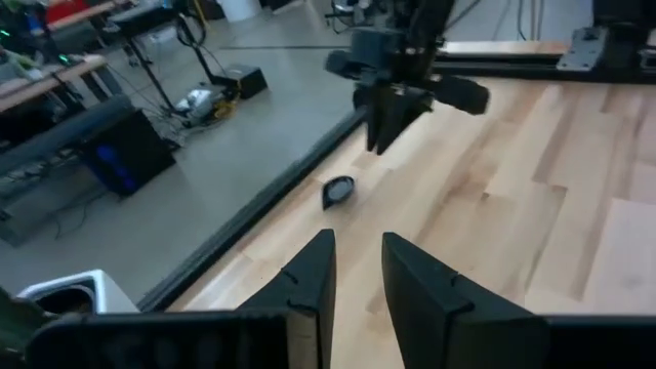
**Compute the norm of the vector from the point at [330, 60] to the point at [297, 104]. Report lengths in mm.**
around 2622 millimetres

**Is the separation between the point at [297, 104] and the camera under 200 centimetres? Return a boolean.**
false

